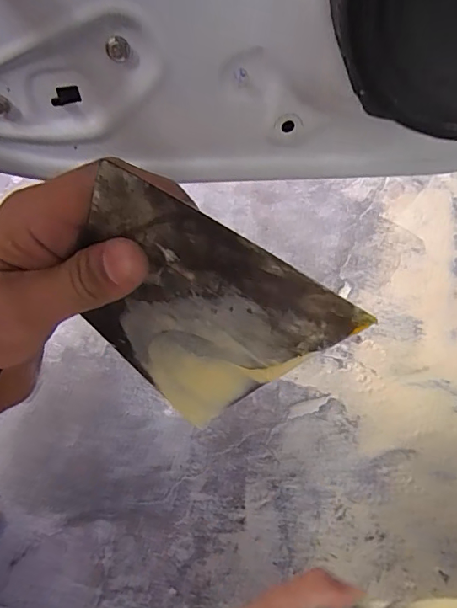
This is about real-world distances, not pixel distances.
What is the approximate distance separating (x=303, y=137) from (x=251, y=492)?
0.438 m

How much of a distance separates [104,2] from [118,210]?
0.140 m

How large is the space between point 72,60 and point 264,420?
49.3 cm

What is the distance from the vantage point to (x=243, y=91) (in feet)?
0.934

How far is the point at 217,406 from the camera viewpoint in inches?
9.40

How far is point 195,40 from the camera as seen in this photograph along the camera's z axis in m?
0.259

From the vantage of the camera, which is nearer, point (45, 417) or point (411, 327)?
point (45, 417)

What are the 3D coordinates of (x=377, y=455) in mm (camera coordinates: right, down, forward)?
(189, 192, 608)

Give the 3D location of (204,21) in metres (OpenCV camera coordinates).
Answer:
(-0.013, -0.149, 0.251)

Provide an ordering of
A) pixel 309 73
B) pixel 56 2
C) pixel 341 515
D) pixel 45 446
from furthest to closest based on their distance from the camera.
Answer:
pixel 45 446
pixel 341 515
pixel 309 73
pixel 56 2

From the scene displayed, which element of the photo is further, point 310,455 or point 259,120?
point 310,455

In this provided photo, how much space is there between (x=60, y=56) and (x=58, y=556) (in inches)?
20.74

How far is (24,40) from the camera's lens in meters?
0.250

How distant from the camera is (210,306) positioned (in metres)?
0.188

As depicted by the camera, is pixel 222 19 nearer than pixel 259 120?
Yes

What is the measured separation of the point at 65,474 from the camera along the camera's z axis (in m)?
0.608

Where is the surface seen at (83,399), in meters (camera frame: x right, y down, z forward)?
(-0.204, 0.135, 0.673)

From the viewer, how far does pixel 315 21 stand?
0.235 m

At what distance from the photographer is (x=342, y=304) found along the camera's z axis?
14.8cm

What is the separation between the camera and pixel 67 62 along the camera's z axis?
26.4 cm

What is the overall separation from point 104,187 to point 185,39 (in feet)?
0.463

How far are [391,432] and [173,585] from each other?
0.324 meters

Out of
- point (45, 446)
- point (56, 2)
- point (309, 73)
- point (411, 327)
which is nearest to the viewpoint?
point (56, 2)
